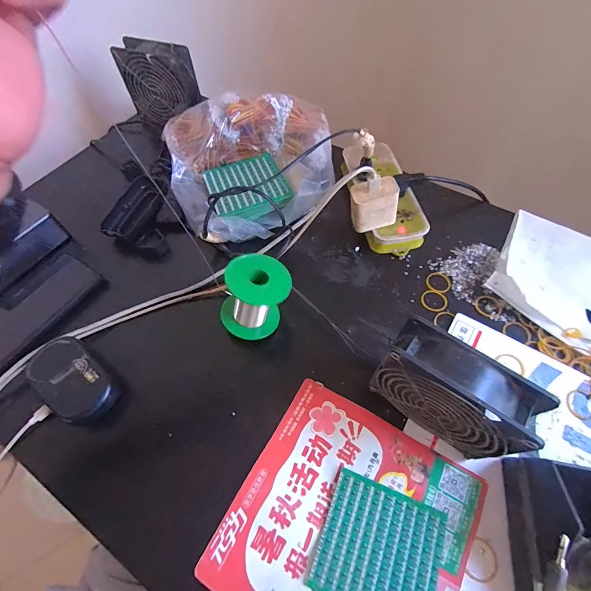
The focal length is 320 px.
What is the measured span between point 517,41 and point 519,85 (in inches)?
3.77

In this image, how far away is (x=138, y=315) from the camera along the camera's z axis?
15.73 inches

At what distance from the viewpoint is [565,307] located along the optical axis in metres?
0.389

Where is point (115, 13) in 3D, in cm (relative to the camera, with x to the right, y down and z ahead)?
(-26.4, -41.2, 47.5)

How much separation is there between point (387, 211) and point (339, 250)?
83 millimetres

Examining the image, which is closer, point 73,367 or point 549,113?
point 73,367

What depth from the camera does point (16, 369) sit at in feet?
1.149

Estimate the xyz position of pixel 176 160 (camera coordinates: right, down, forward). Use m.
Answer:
(-0.166, -0.189, 0.456)

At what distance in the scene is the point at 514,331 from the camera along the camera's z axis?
0.386m

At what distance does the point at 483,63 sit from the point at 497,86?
66mm

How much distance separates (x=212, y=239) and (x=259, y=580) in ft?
1.179

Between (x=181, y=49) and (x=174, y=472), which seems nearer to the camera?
(x=174, y=472)

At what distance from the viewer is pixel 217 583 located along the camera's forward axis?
0.276 m

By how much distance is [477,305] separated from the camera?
404mm

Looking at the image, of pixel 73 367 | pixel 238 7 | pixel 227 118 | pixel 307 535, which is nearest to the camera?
pixel 307 535

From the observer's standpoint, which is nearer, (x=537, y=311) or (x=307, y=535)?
(x=307, y=535)

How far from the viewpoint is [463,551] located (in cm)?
28.3

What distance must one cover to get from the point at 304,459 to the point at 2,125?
32.3 cm

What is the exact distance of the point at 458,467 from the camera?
0.315 metres

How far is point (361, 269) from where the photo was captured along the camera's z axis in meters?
0.433

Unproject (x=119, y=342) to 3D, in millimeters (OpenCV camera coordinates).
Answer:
(-209, 56, 386)

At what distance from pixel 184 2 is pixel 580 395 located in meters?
0.829

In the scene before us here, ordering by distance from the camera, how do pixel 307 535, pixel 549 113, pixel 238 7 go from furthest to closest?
pixel 549 113
pixel 238 7
pixel 307 535
